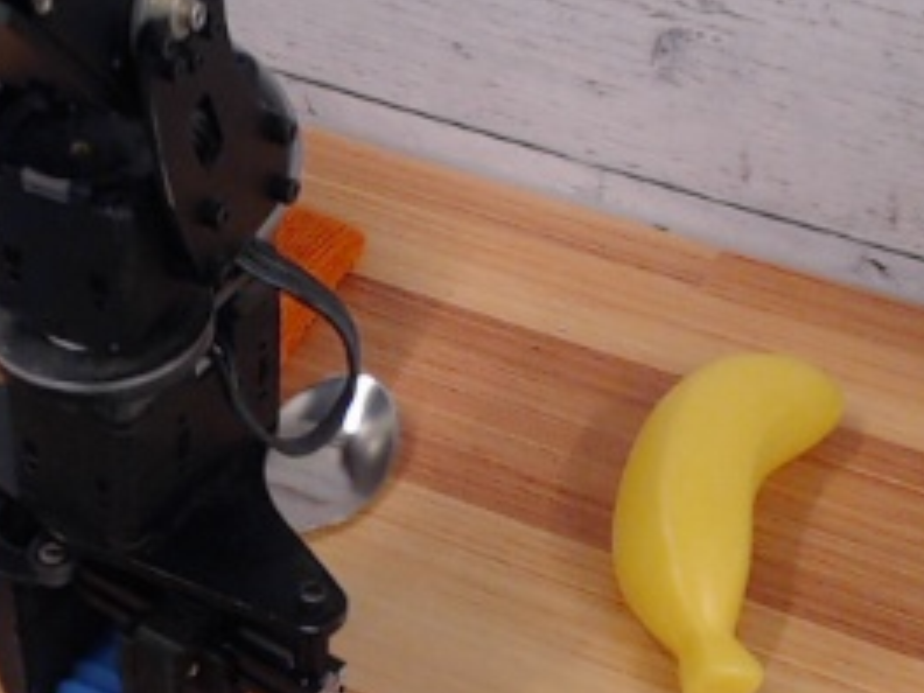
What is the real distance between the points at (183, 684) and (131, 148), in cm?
10.5
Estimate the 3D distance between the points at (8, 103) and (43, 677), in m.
0.13
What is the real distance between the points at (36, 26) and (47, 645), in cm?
18.1
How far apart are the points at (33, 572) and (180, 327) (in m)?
0.07
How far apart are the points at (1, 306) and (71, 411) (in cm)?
2.2
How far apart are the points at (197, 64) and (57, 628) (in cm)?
15.3
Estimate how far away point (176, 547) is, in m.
0.38
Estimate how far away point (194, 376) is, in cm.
37.3
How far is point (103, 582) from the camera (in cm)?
40.5
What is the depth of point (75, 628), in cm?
43.9
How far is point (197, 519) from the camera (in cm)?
38.9
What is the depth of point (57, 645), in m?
0.44
